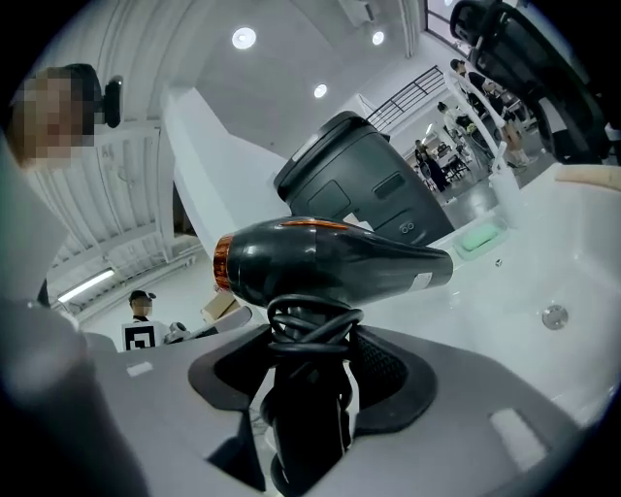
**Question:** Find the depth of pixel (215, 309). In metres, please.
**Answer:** Somewhere near 1.371 m.

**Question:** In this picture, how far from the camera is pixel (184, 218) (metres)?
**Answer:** Roughly 2.119 m.

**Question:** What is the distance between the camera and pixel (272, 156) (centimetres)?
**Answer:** It's 285.1 cm away.

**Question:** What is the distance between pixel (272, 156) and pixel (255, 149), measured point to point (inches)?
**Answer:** Roughly 16.1 in in a straight line.

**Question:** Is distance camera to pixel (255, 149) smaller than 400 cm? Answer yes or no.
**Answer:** yes

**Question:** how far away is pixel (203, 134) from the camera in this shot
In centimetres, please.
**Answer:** Roughly 48.6 cm.

